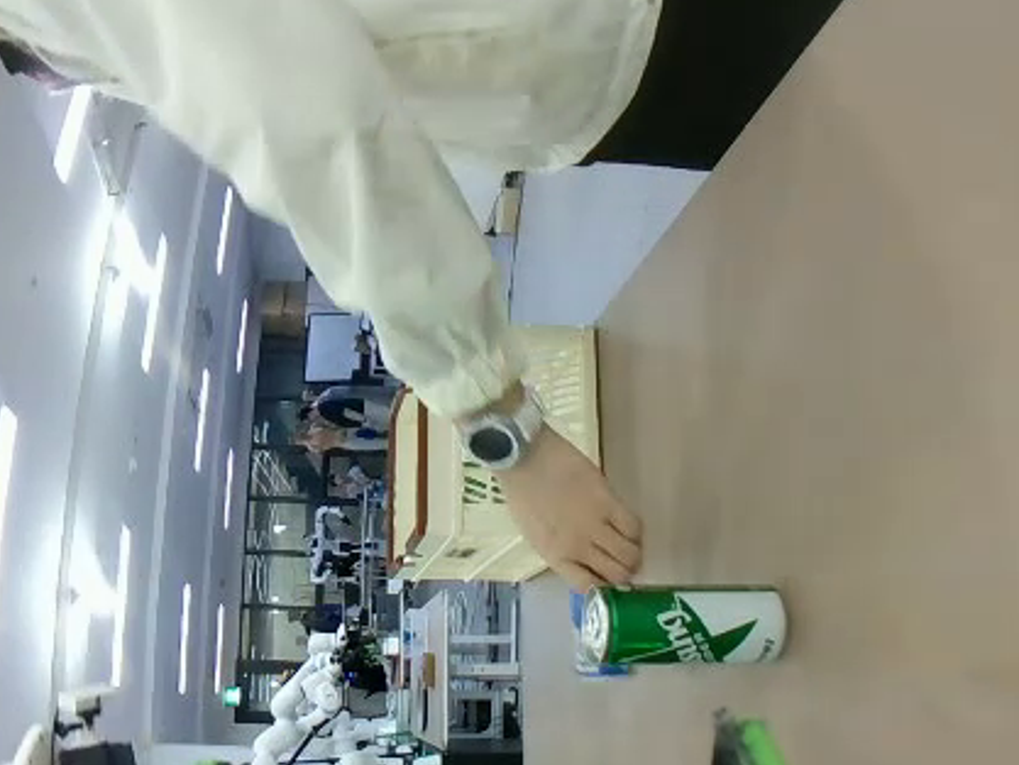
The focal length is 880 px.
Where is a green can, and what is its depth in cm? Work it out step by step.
Pixel: (685, 624)
Opposite edges: (682, 587), (682, 663)
Apparent size = 663 - 587 = 76 px
True size ~ 5.0 cm
Distance from the camera = focal length * true size / apparent size = 880 * 5.0 / 76 = 57.9 cm
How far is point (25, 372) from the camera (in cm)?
311.7
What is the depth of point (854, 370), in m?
0.51
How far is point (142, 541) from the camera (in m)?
4.52
